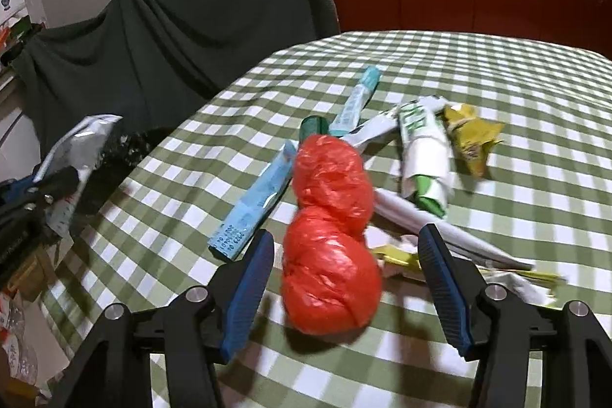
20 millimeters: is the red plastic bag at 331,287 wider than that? yes
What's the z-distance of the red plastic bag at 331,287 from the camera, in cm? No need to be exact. 11 centimeters
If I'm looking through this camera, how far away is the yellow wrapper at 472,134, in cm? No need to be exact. 19 centimeters
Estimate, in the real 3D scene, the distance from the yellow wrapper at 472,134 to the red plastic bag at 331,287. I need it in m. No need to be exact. 0.14 meters
